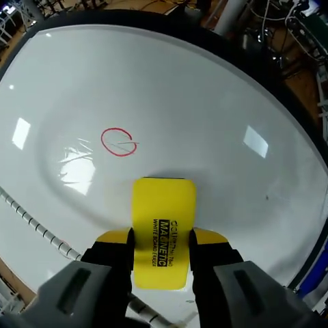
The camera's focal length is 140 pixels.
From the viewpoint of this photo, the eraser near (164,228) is 11 cm away.
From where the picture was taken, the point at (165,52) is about 14 cm away.
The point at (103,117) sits 14 cm from the camera.
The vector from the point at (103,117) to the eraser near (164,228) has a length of 12 cm.
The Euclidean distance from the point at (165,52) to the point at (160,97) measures 7 cm.
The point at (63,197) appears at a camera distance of 13 cm.
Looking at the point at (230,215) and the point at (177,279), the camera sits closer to the point at (177,279).
